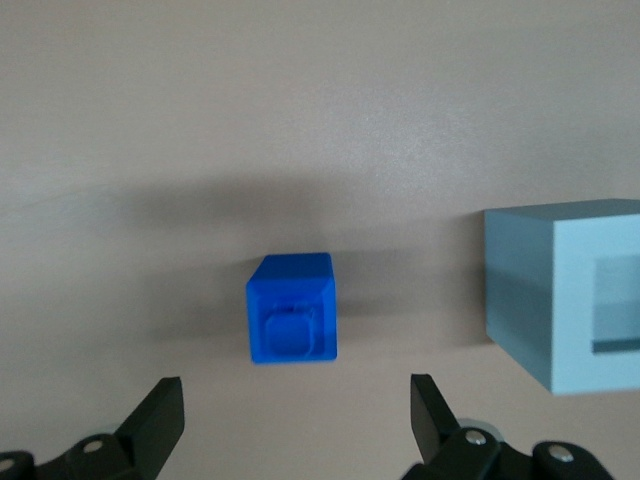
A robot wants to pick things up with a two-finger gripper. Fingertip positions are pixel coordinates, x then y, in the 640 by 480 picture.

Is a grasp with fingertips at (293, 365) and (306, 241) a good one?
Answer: Yes

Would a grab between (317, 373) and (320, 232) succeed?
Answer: Yes

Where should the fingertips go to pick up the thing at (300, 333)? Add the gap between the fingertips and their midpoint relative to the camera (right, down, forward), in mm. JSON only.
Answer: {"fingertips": [[234, 306], [353, 303]], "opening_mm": 65, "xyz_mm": [-17, 36, 213]}

